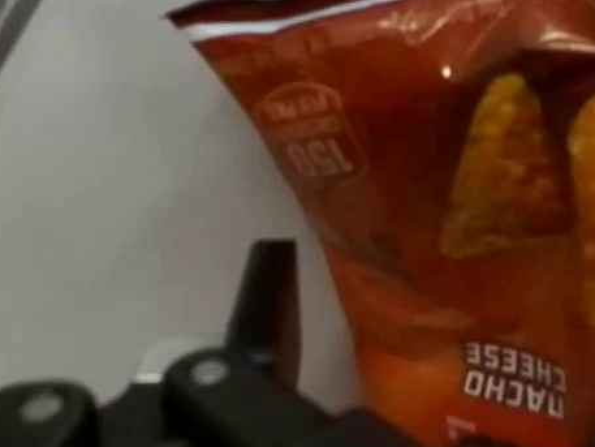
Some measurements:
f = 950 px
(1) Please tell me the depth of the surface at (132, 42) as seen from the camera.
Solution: Roughly 19.3 centimetres.
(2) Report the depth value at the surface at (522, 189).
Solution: Roughly 14.8 centimetres.
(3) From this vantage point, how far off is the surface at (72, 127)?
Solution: Roughly 19.9 centimetres.
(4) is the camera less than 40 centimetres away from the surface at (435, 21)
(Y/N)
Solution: Y.
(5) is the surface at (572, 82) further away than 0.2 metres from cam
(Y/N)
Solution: N.
